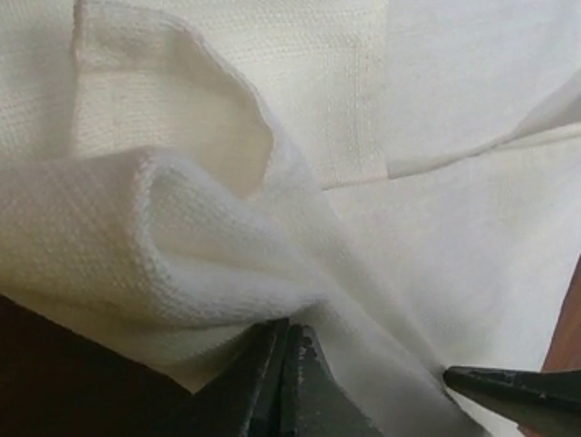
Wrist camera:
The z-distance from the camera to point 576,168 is 26.2 cm.
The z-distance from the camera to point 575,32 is 26.3 cm.
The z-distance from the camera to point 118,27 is 11.6 cm.
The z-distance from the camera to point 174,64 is 12.7 cm.
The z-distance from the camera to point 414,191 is 18.9 cm.
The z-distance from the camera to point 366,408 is 17.2 cm.
